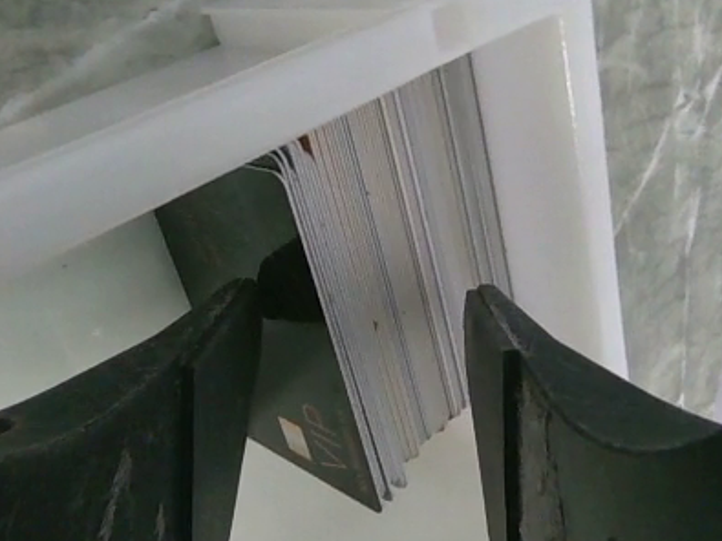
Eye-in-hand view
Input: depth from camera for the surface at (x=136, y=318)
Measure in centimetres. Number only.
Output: 17.6
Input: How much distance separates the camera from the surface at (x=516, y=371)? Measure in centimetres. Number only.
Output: 9.5
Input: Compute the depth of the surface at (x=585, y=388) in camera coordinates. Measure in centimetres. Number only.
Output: 8.7
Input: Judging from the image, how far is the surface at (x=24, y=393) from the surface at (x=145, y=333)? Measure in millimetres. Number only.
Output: 29
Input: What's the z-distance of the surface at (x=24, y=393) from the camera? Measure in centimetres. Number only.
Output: 16.6
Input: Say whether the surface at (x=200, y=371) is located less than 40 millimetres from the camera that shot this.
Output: No
